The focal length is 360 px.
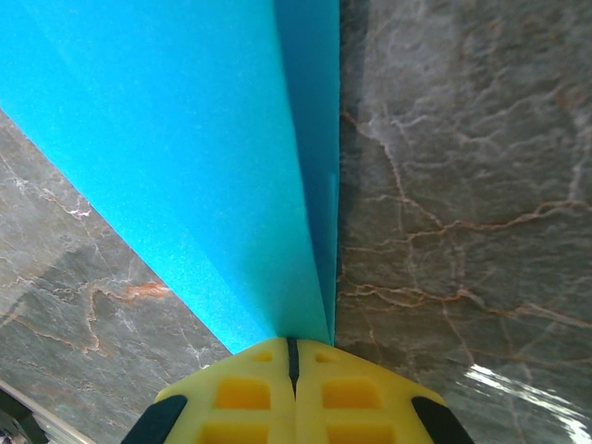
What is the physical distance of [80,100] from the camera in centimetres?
7.6

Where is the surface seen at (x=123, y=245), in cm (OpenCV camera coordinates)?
(-5.2, 0.8, 10.6)

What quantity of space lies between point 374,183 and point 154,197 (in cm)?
5.1

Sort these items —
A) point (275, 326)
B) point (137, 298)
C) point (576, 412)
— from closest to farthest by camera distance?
point (576, 412) < point (275, 326) < point (137, 298)

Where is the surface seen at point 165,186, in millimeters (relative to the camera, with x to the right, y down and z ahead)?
(-29, -7, 79)

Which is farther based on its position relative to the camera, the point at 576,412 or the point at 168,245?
the point at 168,245

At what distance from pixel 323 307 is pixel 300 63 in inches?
1.94

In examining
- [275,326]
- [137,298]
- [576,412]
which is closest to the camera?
[576,412]

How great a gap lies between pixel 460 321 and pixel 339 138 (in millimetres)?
40

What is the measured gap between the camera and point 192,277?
93 mm

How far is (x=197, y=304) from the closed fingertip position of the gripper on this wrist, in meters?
0.03

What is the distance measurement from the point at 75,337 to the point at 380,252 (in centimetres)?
15.7

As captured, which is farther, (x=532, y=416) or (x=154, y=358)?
(x=154, y=358)

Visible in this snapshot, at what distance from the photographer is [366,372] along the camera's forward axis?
0.233 feet

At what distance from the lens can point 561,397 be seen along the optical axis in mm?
65

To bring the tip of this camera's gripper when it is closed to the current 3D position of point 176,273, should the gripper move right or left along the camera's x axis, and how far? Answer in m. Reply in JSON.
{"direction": "left", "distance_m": 0.033}

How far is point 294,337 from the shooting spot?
8.7cm

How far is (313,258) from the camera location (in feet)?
0.24

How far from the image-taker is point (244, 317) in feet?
0.30

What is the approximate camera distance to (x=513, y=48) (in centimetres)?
4.4

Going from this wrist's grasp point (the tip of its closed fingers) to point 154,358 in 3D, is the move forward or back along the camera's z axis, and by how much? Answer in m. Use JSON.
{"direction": "forward", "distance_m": 0.041}

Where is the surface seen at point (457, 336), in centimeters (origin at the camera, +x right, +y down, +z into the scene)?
(3.0, 2.2, 6.9)

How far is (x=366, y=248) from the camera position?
68 mm

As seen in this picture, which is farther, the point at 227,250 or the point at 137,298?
the point at 137,298

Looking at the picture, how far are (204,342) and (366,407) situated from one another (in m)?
0.06

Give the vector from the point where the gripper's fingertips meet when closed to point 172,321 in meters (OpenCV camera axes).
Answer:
(-0.041, -0.003, 0.021)

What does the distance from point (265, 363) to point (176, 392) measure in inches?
0.74
